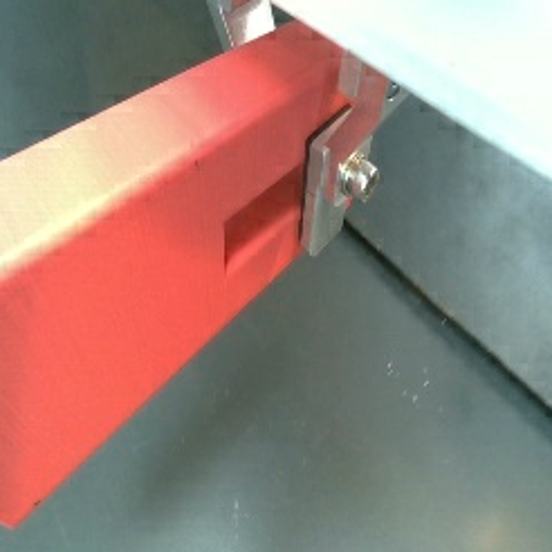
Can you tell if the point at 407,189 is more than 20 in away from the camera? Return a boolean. False
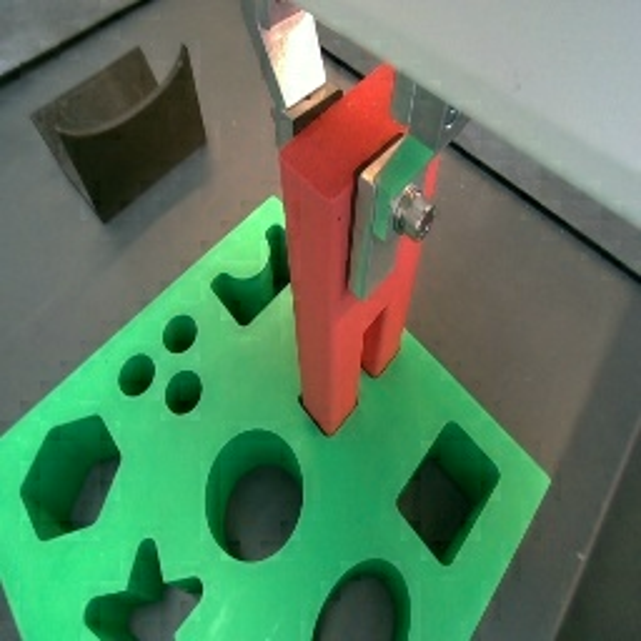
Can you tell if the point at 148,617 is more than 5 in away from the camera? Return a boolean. True
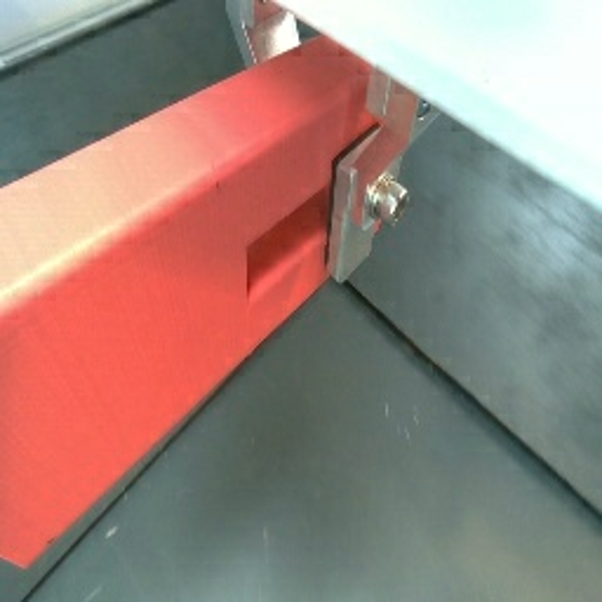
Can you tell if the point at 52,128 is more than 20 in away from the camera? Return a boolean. False
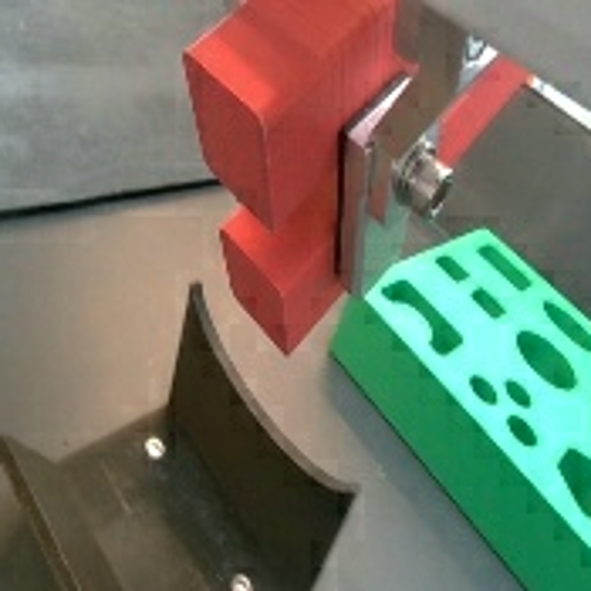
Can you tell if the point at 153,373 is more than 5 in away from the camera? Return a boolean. True
